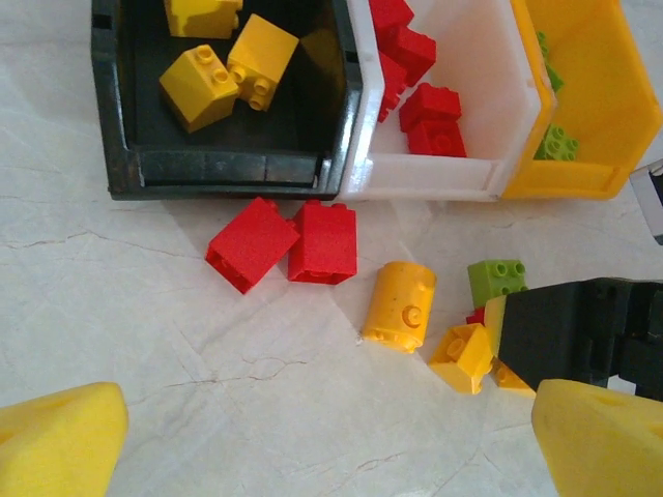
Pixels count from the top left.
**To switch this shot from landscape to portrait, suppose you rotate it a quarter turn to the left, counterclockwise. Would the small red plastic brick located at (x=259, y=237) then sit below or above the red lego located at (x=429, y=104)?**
below

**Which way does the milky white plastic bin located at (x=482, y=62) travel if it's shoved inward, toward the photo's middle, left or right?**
left

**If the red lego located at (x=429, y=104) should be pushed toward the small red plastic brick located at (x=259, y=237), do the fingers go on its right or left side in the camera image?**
right

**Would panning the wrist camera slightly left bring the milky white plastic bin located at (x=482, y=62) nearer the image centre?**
no

